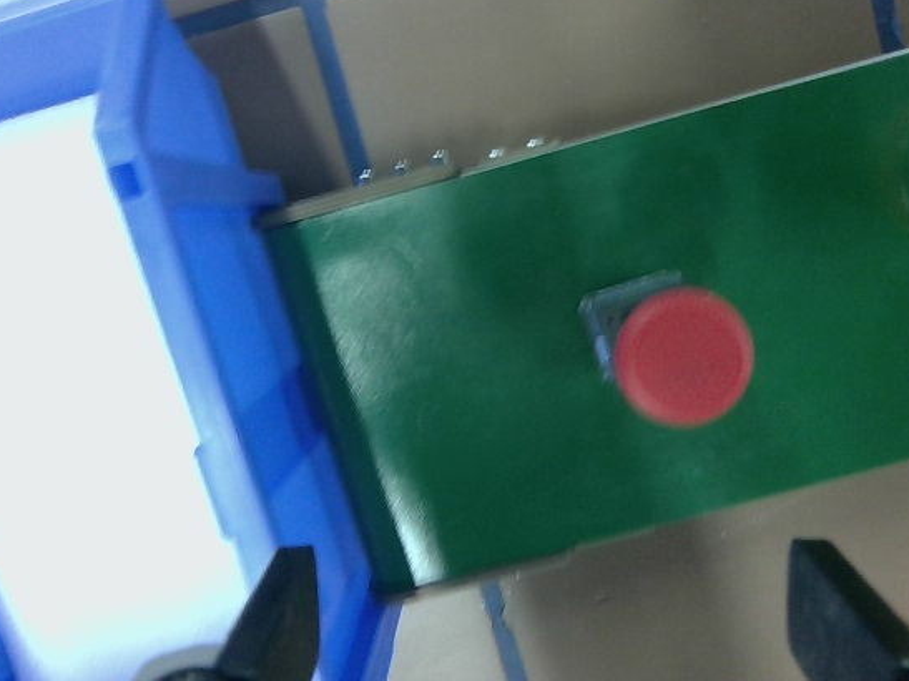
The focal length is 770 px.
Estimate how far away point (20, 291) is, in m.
0.326
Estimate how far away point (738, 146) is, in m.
0.278
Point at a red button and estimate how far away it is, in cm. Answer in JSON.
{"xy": [683, 347], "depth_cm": 23.7}
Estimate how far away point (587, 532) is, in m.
0.291
